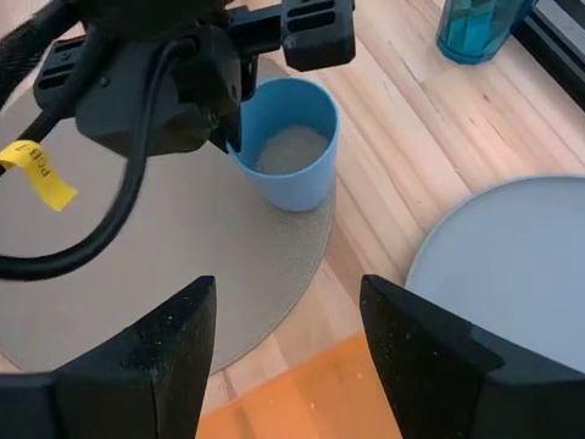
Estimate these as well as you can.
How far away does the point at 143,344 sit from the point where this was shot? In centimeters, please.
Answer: 6.4
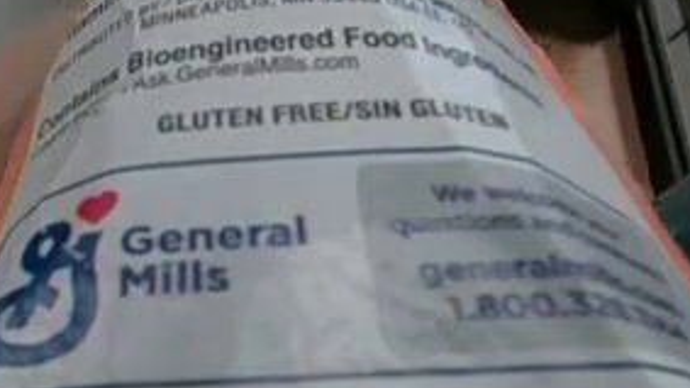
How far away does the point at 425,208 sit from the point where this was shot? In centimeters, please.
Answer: 6.5
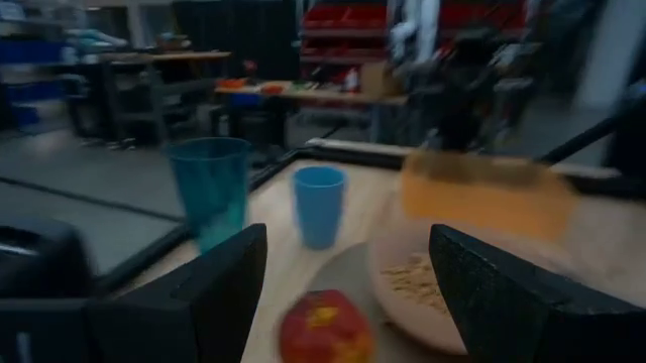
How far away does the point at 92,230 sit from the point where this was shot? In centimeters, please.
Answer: 219.9
